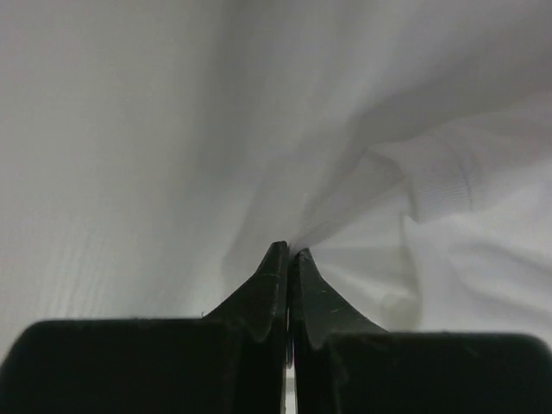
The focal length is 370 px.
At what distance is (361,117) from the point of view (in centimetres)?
15.1

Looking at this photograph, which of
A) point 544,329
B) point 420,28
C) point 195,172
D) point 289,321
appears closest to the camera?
point 289,321

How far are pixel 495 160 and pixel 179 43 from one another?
13.2cm

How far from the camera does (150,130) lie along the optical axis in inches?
6.14

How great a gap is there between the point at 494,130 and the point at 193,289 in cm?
15.7

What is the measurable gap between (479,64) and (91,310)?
218mm

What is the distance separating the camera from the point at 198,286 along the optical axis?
0.192m

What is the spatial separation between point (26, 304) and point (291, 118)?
0.172 metres

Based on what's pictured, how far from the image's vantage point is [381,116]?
15.1cm

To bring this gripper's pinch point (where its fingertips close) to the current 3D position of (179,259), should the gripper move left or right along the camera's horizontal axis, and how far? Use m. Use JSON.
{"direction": "left", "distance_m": 0.052}

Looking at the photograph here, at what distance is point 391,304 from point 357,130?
0.088 meters

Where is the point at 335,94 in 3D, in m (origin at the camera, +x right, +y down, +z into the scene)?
(0.024, -0.045, 0.147)

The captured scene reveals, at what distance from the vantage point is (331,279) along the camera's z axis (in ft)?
0.587

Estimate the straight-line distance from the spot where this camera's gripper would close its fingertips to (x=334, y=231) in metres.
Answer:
0.032

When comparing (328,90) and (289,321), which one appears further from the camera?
(328,90)

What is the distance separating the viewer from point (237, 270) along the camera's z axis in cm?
18.7

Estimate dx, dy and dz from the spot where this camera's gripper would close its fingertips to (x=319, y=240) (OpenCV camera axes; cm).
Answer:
(1.5, -0.4, 2.4)

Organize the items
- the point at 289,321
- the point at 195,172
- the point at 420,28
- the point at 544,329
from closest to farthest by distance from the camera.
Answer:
the point at 289,321
the point at 420,28
the point at 195,172
the point at 544,329

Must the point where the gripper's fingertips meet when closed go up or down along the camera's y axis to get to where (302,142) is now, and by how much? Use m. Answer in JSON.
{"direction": "up", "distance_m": 0.046}

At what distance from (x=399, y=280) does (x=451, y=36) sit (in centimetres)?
10.8

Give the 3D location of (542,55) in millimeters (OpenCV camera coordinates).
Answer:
(102, -58, 138)

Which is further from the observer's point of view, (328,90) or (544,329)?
(544,329)

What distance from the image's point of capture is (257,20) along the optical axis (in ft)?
0.447

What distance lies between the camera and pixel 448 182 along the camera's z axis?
14.9cm

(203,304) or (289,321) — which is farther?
(203,304)

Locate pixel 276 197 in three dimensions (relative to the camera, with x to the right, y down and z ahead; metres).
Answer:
(0.000, -0.005, 0.168)

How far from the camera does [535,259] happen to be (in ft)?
0.571
